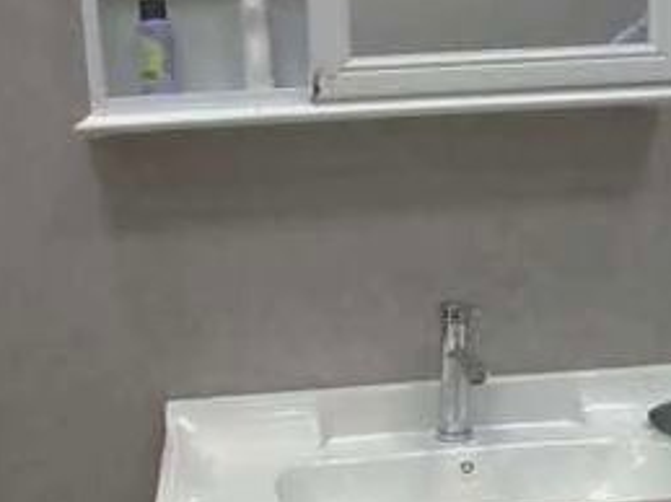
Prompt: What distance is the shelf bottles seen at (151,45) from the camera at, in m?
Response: Somewhere near 1.32 metres.

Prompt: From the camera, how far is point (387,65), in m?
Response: It's 1.31 metres away.

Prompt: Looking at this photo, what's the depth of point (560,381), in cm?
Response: I'd say 146 centimetres.

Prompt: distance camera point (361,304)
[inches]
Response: Close to 57 inches.

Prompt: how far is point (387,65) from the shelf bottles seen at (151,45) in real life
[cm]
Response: 30 centimetres or so.

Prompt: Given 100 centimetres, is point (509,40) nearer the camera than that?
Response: no

